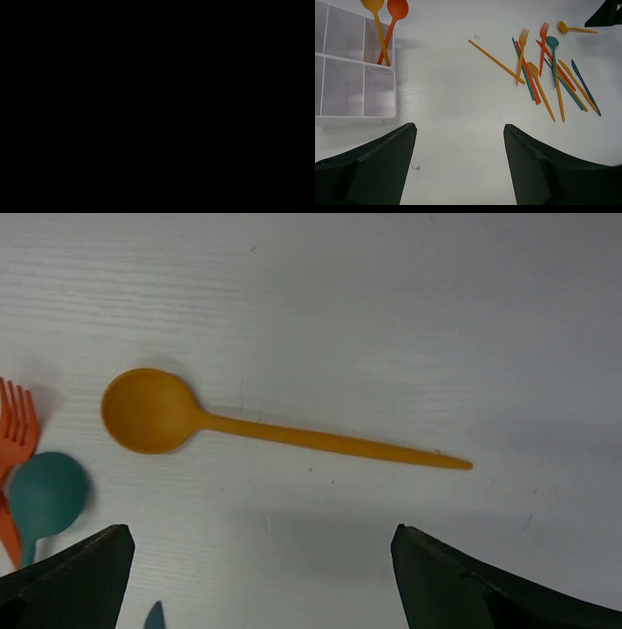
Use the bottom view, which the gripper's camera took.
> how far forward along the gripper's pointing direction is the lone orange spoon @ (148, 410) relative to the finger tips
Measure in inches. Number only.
3.2
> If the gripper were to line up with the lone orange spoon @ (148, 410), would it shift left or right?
left
